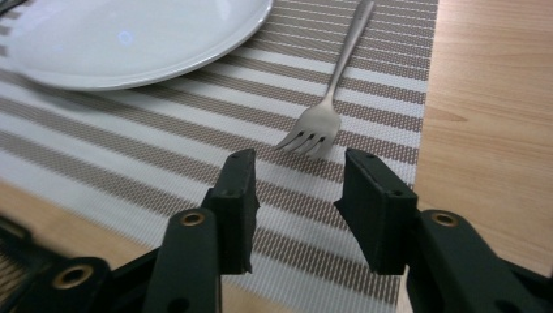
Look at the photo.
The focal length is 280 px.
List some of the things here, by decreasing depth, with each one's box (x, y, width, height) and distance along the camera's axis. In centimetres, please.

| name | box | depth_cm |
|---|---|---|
| white plate | [7, 0, 266, 91] | 22.1 |
| silver fork | [275, 0, 99, 159] | 15.7 |
| striped placemat | [0, 0, 437, 312] | 15.4 |

